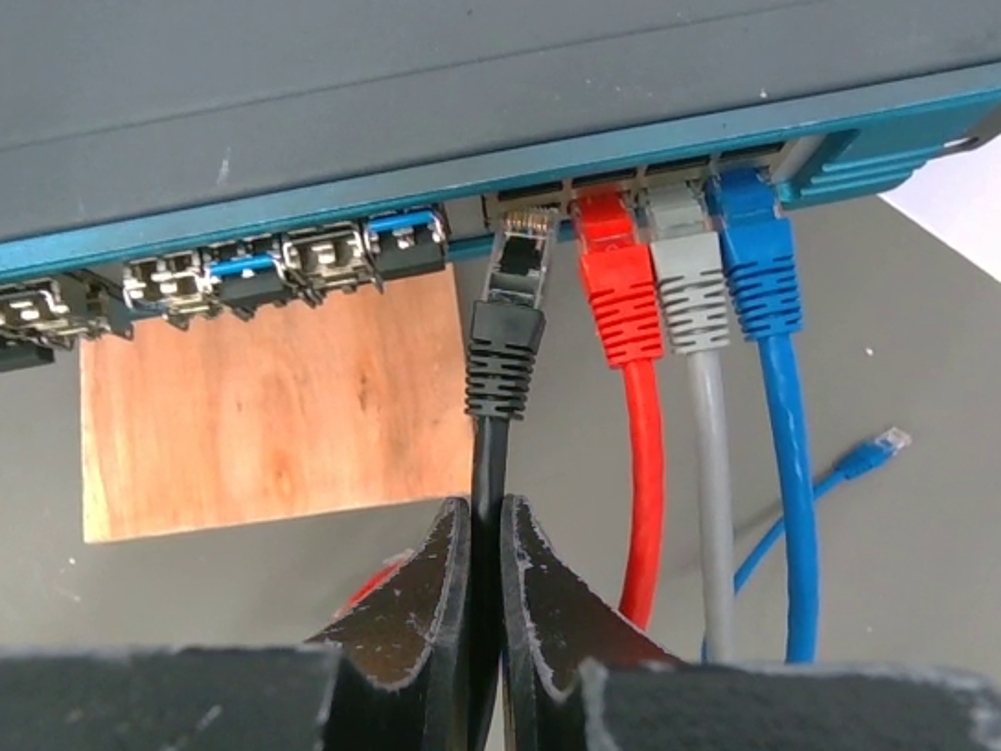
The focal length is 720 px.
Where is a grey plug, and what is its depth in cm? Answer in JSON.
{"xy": [687, 282], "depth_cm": 13.9}
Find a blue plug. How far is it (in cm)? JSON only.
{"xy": [755, 264], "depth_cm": 13.9}
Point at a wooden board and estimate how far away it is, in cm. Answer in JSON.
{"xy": [269, 400], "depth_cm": 41.2}
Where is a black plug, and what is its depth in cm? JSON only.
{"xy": [508, 326], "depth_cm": 13.5}
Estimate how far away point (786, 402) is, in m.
0.139
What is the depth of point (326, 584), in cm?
40.3
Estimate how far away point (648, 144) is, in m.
0.118
